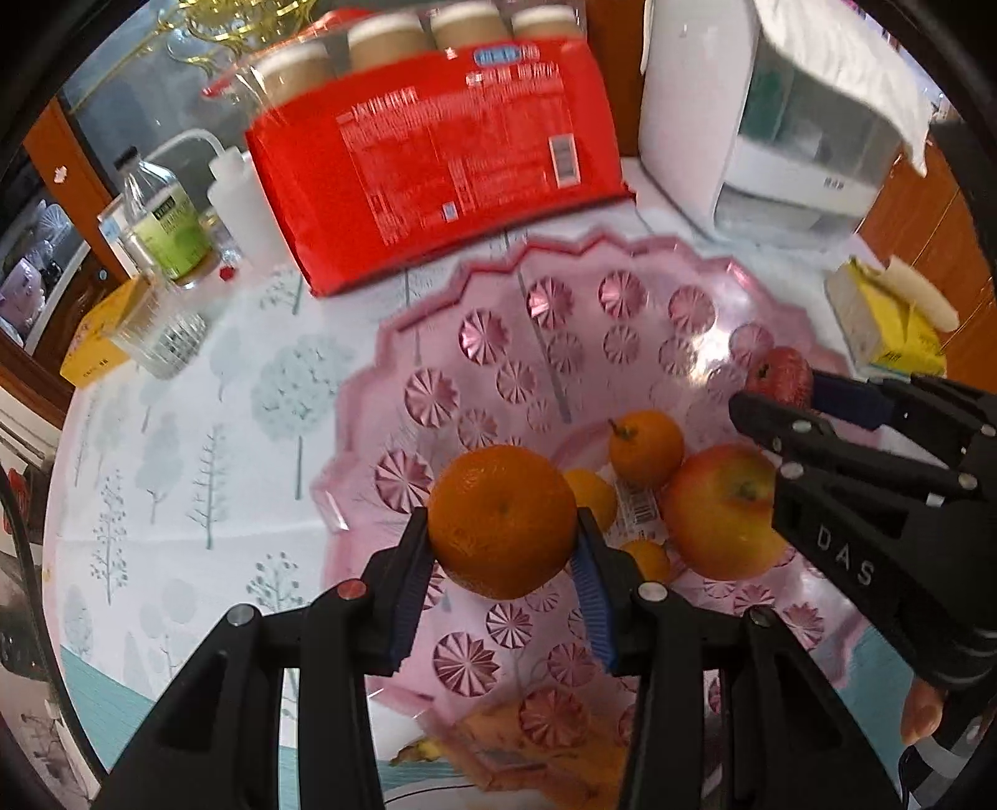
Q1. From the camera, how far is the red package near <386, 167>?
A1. 206 millimeters

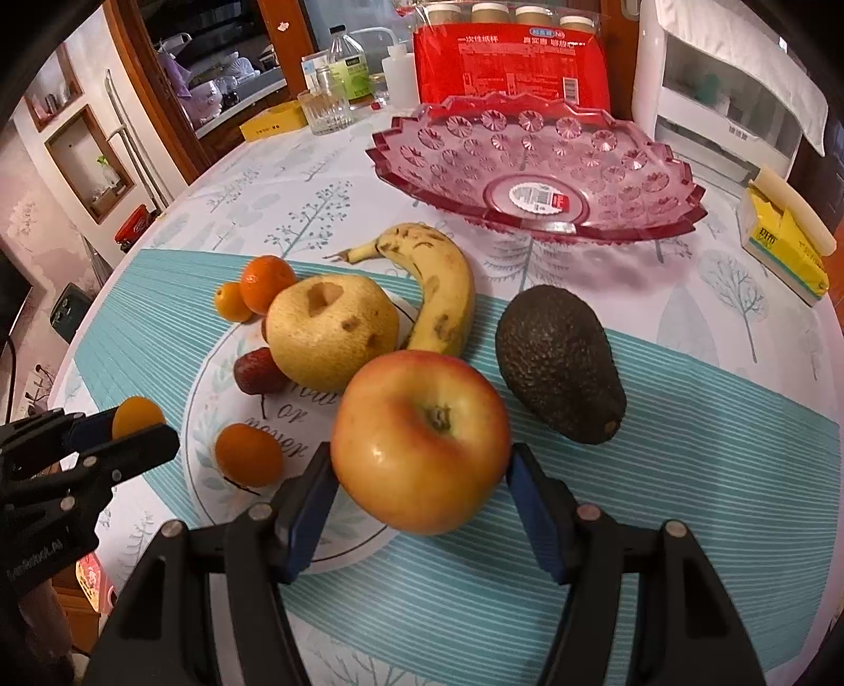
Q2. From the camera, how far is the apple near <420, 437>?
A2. 89 millimeters

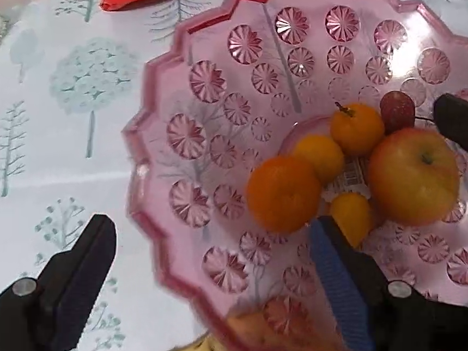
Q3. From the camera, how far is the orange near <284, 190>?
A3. 186 millimeters

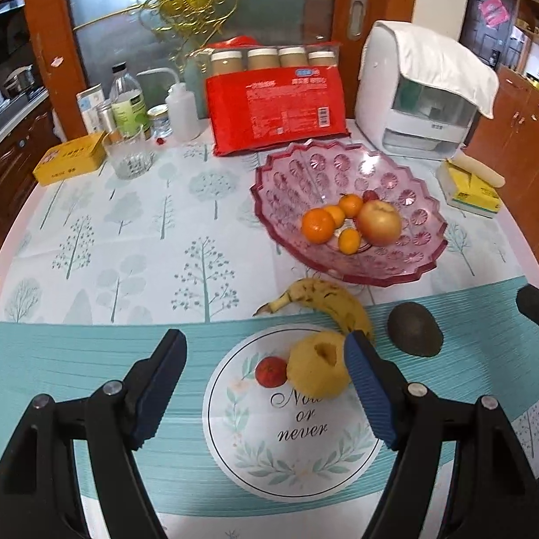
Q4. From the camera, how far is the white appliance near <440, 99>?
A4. 386 millimeters

